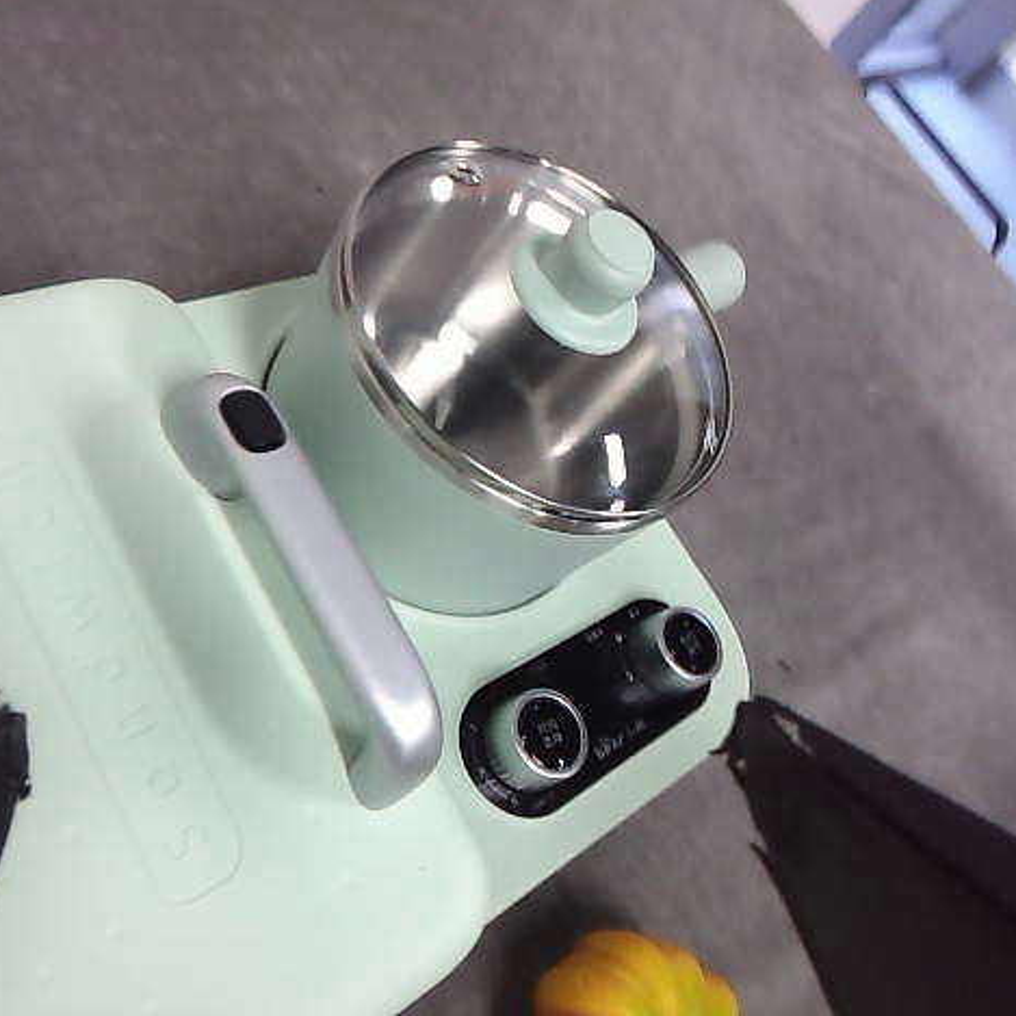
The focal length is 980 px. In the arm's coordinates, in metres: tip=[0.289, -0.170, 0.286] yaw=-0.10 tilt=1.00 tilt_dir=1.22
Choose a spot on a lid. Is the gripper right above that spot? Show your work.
Lid: at (531, 332)
Spot straight below the gripper: (152, 959)
Gap right in the image ≈ 0.087 m
Gap up in the image ≈ 0.184 m
Image right, in the arm's axes = (cos(yaw), sin(yaw)) = (cos(-0.10), sin(-0.10)) = (0.995, -0.100)
Image up, in the arm's axes = (-sin(yaw), cos(yaw)) = (0.100, 0.995)
Move = gap right × image right + gap up × image up = 0.087 × (0.995, -0.100) + 0.184 × (0.100, 0.995) = (0.105, 0.174) m
New position = tip + move = (0.289, -0.170) + (0.105, 0.174) = (0.394, 0.004) m
Distance to move = √(0.105² + 0.174²) = 0.203 m
Lined up (within 0.02 m)? 0.203 ≥ 0.02, so no
